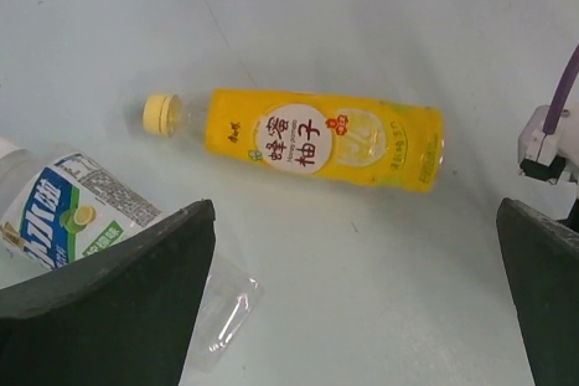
- Can you tell me the distance from the gripper's fingers to the yellow bottle at column 355, row 140?
(1) 30.8 cm
(2) 19.7 cm
- (2) 19.7 cm
